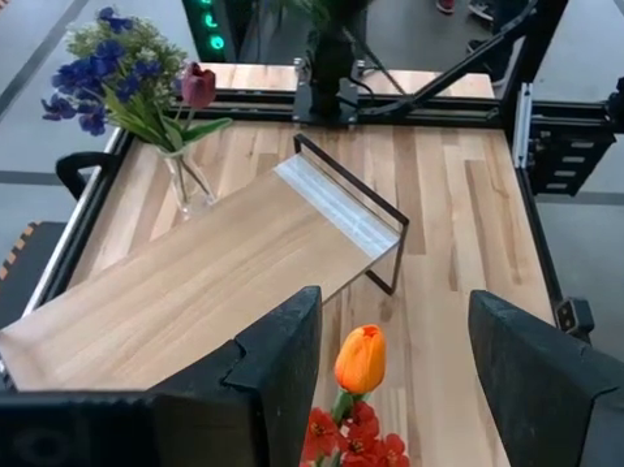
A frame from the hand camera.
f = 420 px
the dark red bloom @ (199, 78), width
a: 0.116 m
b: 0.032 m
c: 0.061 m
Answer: b
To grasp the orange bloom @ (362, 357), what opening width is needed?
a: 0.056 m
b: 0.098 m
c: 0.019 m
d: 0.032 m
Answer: d
